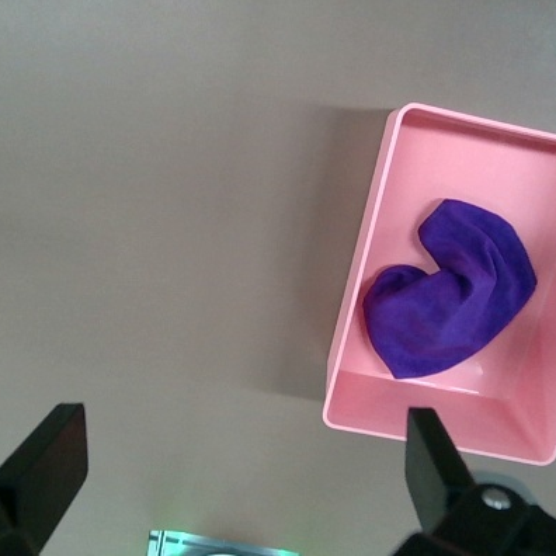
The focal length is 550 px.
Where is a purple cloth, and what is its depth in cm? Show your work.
Position in the image: (433, 320)
Edge pixels: (384, 361), (508, 225)
Span in the image = √((508 - 384)² + (361 - 225)²) = 184 px
Real span ≈ 20.0 cm
Distance = focal length · real span / span in the image = 550 · 20.0 / 184 = 59.8 cm
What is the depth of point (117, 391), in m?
0.642
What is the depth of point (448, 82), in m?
0.549
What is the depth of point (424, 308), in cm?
55.8
